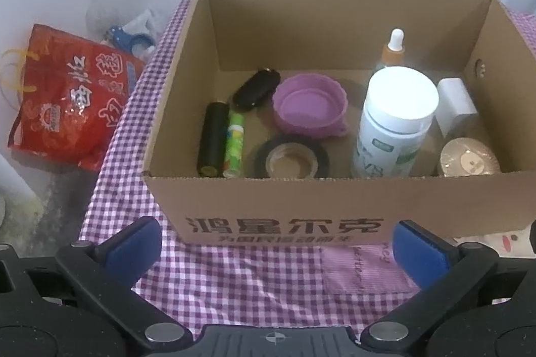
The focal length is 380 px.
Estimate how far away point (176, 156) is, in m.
0.256
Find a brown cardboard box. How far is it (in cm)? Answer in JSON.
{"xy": [333, 30], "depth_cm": 35.7}
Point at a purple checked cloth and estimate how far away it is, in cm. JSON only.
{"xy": [201, 285], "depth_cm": 25.8}
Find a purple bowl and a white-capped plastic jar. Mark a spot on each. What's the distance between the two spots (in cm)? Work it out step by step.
Purple bowl: pixel (310, 103), depth ≈ 34.3 cm
White-capped plastic jar: pixel (400, 105), depth ≈ 23.2 cm
Gap in the image plane ≈ 4.9 cm
Depth gap = 34.3 − 23.2 = 11.1 cm
Total distance = √(gap in the image plane² + depth gap²) = √(4.9² + 11.1²) = 12.1 cm
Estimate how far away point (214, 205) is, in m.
0.223
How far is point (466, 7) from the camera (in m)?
0.324
